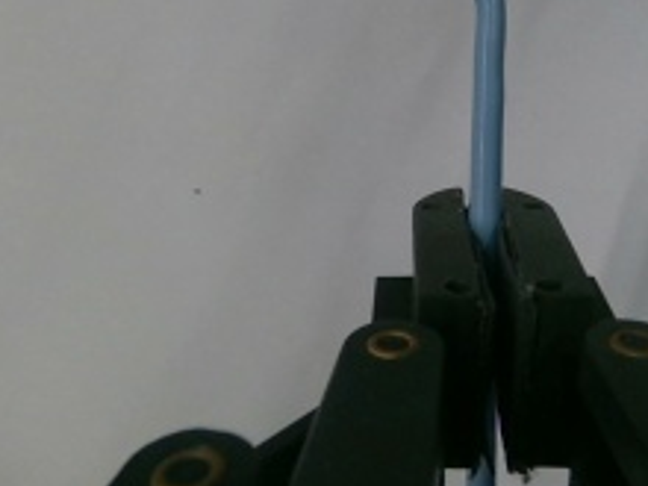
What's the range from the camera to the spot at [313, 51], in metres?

0.219 m

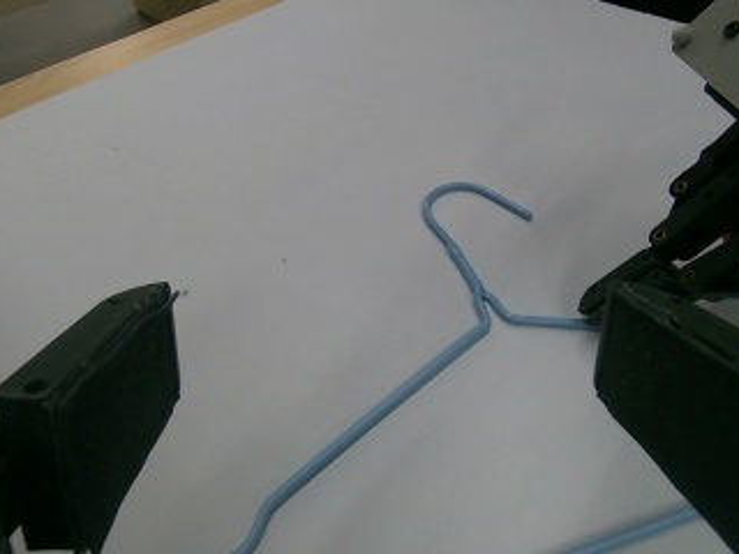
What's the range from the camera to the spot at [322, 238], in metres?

0.279 m

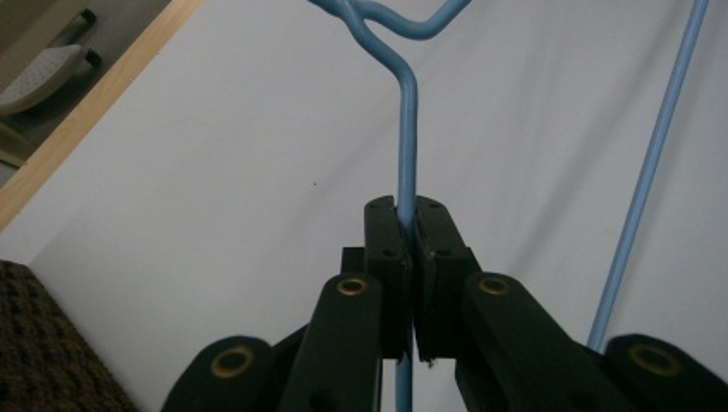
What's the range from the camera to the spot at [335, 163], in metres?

0.261 m

